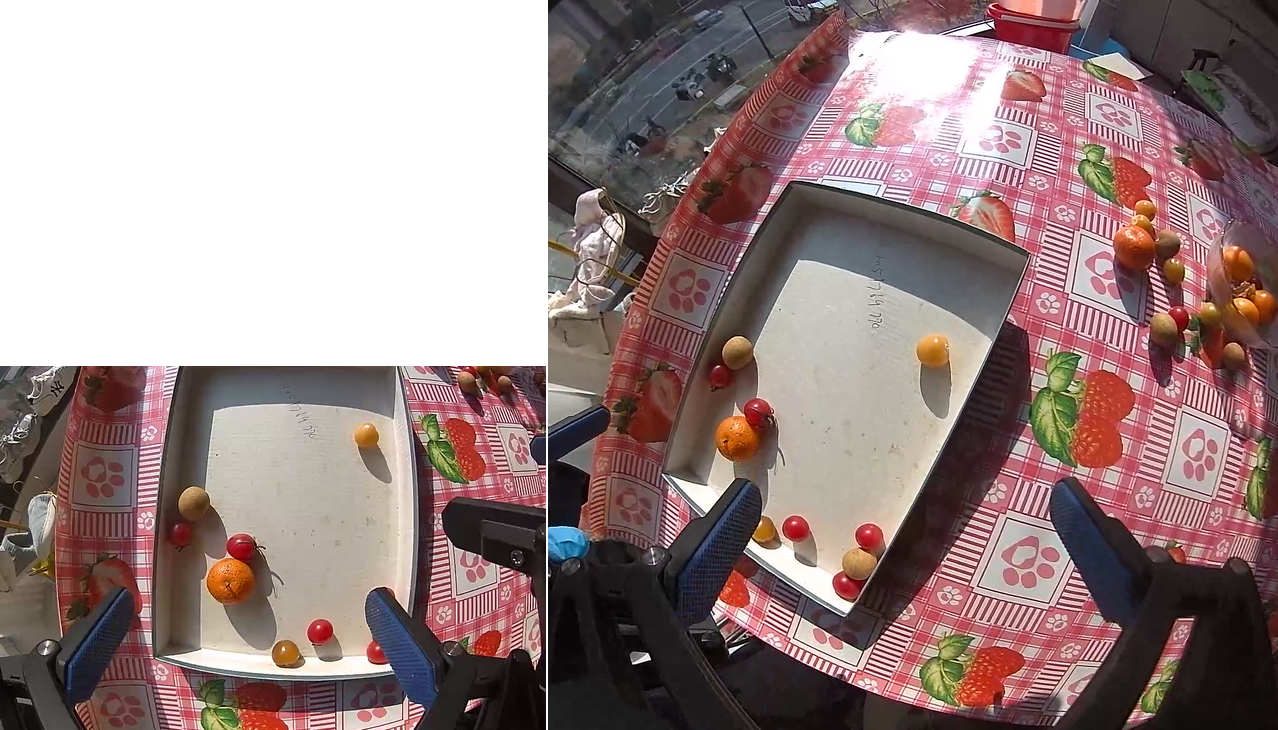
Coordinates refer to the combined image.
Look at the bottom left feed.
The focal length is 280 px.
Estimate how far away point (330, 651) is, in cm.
21.6
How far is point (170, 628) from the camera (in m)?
0.232
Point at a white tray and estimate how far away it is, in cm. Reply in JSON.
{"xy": [404, 389], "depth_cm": 20.7}
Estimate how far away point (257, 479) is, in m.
0.242
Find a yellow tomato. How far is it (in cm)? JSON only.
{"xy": [285, 652], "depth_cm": 20.6}
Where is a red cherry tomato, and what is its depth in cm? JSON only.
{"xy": [241, 546], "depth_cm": 22.1}
